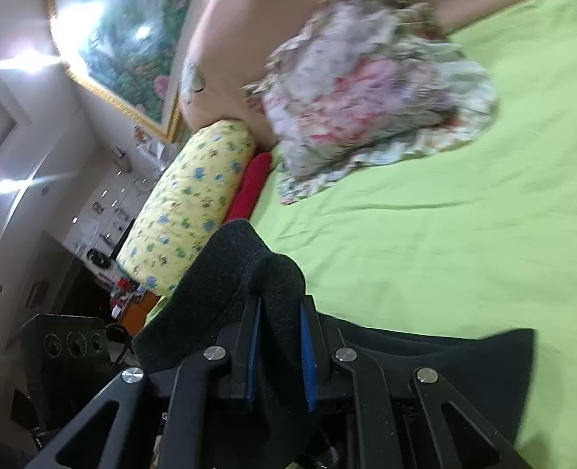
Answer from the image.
From this vantage point, how far off is the point at <279, 174>? Reply in plain English. Answer: Close to 26.1 inches.
From this vantage point, how far off is the point at <322, 261>? Reply in plain English. Answer: Close to 14.0 inches.
From this vantage point, how far off is the point at <505, 170>? Reply in plain English. Answer: Close to 7.2 inches.
From this vantage point, how far off is the point at <459, 194>? Reply in plain English. Answer: Close to 8.9 inches.
From this vantage point, how far off is the point at <470, 158>? Reply in plain English. Answer: Close to 8.9 inches.
From this vantage point, how far off is the point at <189, 42>? Reply in plain English. Answer: Close to 28.9 inches.
How far is the point at <153, 80> from where the picture was taken? Reply in plain English. Answer: Roughly 40.0 inches.
